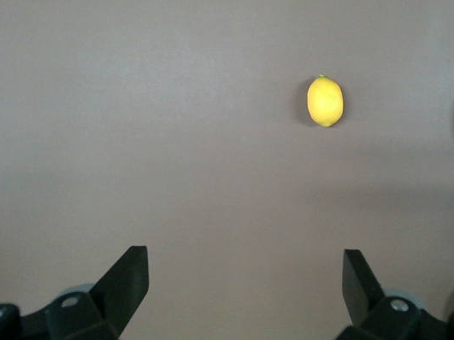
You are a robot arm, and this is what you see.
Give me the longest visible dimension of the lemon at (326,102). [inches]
Approx. 3.5 in.

